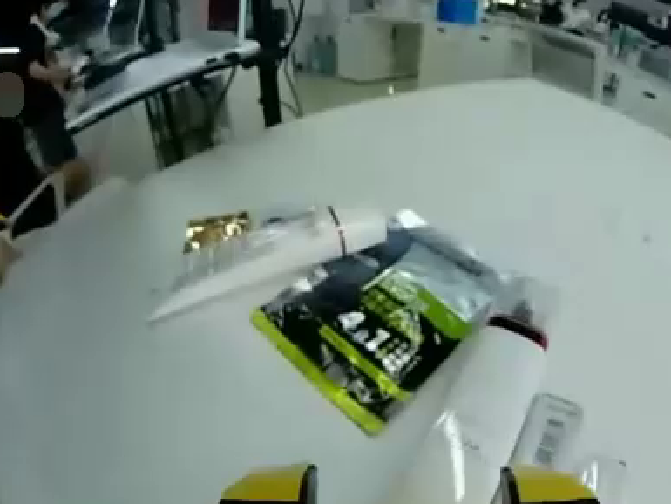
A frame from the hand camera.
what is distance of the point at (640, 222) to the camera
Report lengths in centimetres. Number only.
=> 30
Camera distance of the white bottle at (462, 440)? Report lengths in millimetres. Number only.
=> 131
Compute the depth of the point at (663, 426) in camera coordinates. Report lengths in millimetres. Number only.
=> 139
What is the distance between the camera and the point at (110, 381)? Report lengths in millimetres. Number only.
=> 214
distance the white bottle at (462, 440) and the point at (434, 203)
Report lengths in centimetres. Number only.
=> 24
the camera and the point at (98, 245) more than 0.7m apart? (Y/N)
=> N
